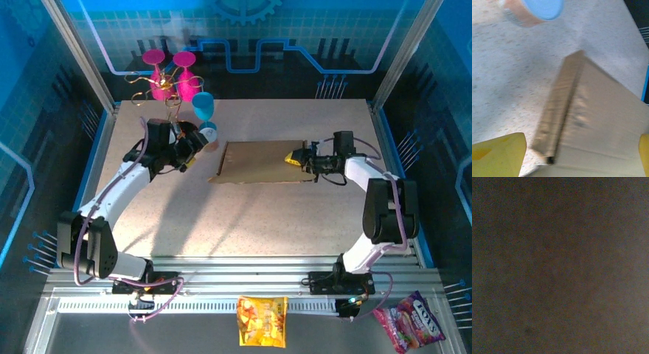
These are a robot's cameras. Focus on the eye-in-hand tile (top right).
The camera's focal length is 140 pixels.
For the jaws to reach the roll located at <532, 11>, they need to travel 7 cm left, 8 cm up and 14 cm forward.
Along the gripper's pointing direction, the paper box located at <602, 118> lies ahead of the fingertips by 12 cm.
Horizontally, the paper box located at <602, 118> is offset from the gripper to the right.
